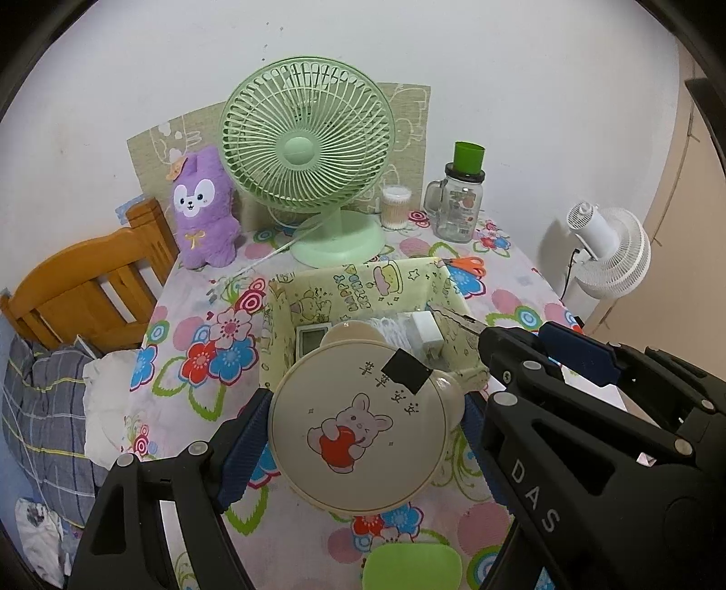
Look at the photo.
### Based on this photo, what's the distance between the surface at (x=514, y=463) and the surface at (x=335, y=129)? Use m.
In the real scene, the surface at (x=514, y=463) and the surface at (x=335, y=129) are separated by 0.312m, point to point.

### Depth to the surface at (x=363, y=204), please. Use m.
The camera sees the surface at (x=363, y=204) at a depth of 0.560m.

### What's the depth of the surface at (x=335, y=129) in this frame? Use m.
The surface at (x=335, y=129) sits 0.247m from the camera.

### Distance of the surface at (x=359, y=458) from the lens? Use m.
The photo places the surface at (x=359, y=458) at a depth of 0.098m.

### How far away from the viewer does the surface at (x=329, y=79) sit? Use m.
Along the camera's viewing axis, the surface at (x=329, y=79) is 0.208m out.

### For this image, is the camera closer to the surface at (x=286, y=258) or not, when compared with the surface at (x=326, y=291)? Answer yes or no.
no

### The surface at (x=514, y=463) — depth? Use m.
The distance from the camera to the surface at (x=514, y=463) is 0.054m.

